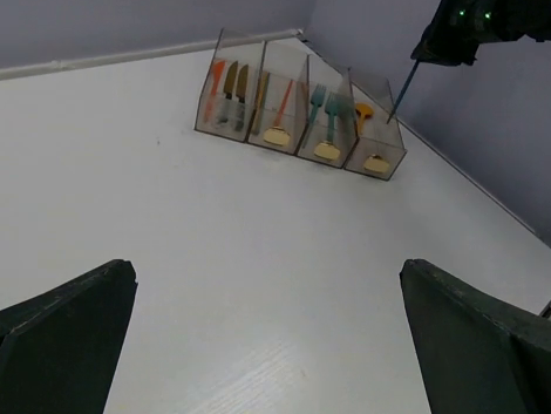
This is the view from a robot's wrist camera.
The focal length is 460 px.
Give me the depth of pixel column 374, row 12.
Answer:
907mm
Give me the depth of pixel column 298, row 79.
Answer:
865mm
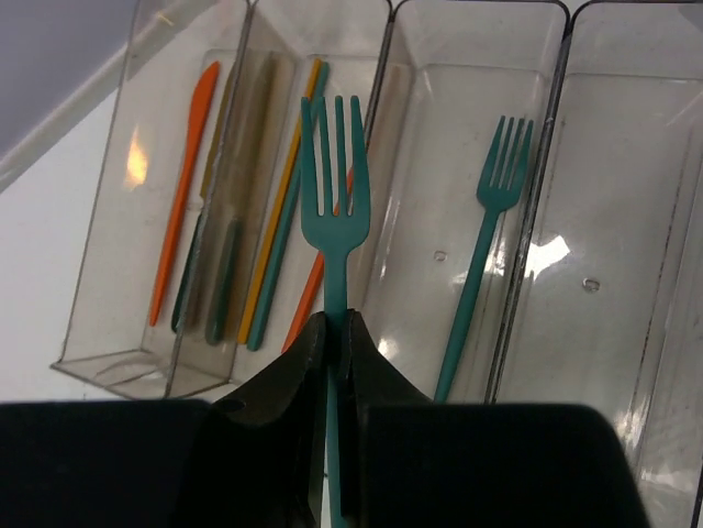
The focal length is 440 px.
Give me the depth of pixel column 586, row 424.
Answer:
33mm
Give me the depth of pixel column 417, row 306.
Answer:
250mm
